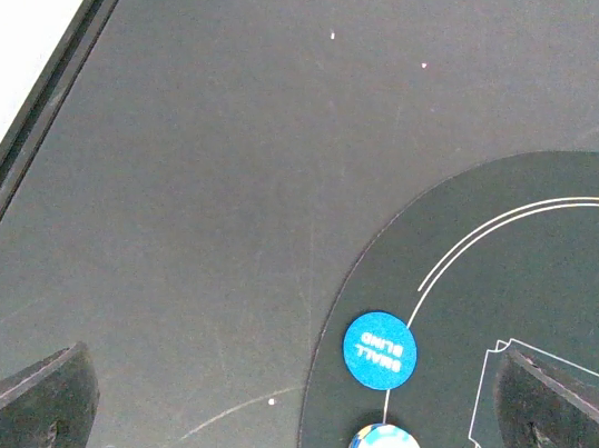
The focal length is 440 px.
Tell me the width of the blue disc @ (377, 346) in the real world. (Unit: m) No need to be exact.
0.05 meters
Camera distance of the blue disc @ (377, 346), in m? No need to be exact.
0.28 meters from the camera.
